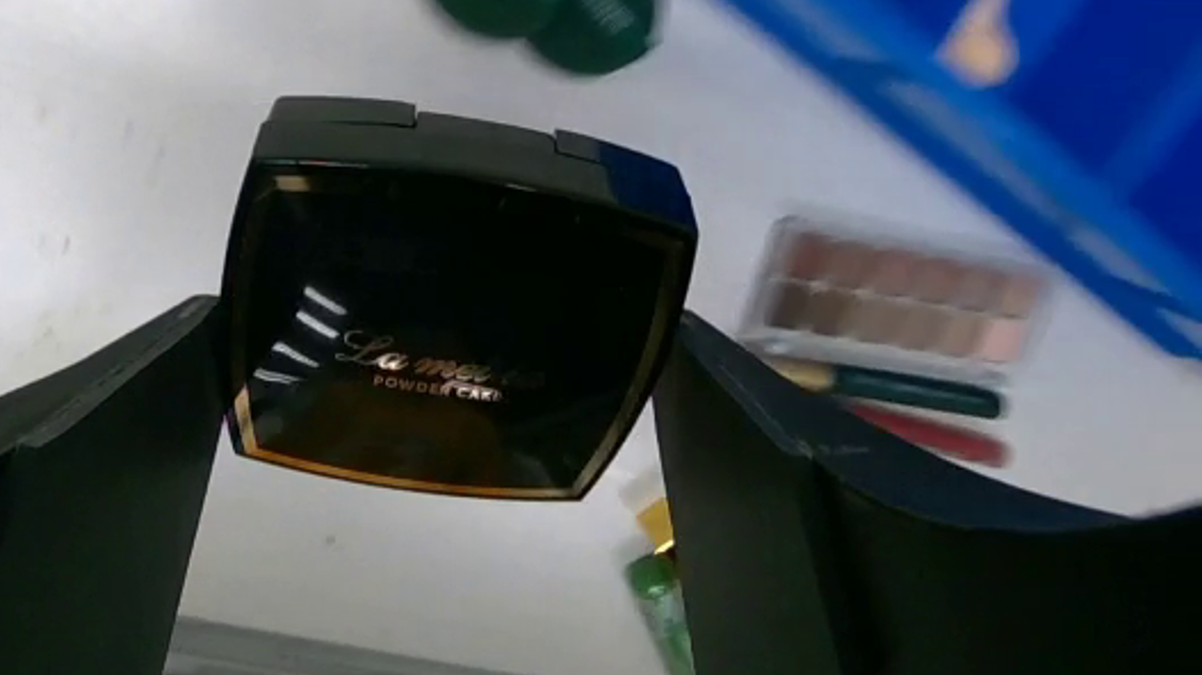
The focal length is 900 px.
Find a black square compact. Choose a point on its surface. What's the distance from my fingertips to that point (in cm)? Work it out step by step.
Where the fingertips would meet: at (435, 323), depth ≈ 14.9 cm
Black square compact: at (455, 329), depth ≈ 12.8 cm
Ahead = object depth − fingertip depth = 12.8 − 14.9 = -2.1 cm
Right of the fingertips ≈ 0.4 cm
Down from the fingertips ≈ -0.1 cm
Total distance = √(ahead² + right² + down²) = √((-2.1)² + 0.4² + (-0.1)²) = 2.1 cm
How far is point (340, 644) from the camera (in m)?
0.351
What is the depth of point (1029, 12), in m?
0.325
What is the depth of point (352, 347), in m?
0.129
